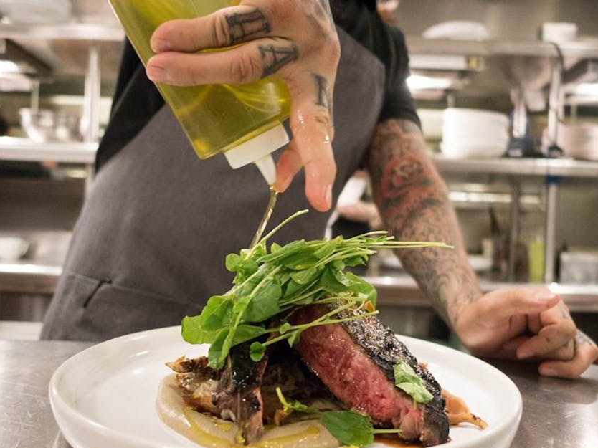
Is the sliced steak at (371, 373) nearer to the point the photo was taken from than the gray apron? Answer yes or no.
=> yes
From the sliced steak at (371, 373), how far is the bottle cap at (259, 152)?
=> 0.166 m
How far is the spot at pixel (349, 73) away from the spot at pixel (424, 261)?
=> 0.239 m
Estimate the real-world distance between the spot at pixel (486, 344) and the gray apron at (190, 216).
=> 0.337 m
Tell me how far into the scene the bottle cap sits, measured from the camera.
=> 0.565 m
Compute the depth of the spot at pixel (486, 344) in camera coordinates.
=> 0.711 m
